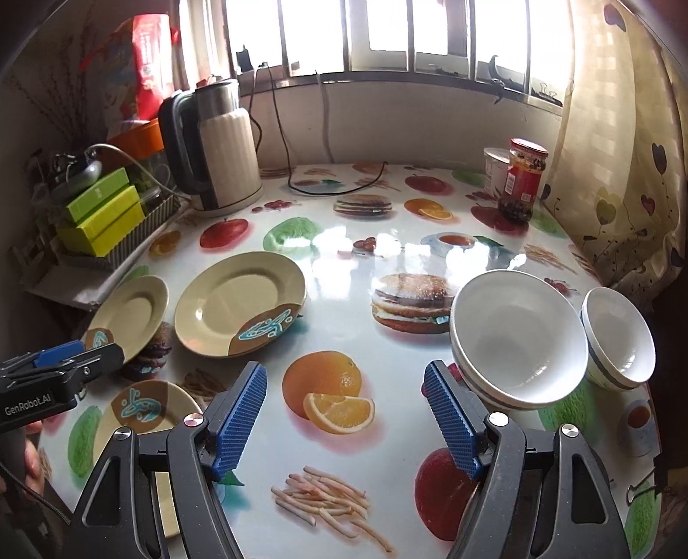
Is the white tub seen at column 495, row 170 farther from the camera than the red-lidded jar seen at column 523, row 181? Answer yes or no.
Yes.

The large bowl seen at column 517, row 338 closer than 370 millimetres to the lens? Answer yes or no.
Yes.

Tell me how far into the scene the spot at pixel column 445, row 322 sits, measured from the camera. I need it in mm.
Around 244 millimetres.

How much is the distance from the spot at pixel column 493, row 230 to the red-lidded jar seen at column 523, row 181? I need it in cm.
Around 9.9 centimetres.

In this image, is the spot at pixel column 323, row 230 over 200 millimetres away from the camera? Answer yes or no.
Yes.

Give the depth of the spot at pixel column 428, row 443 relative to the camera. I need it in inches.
Around 6.4 inches.

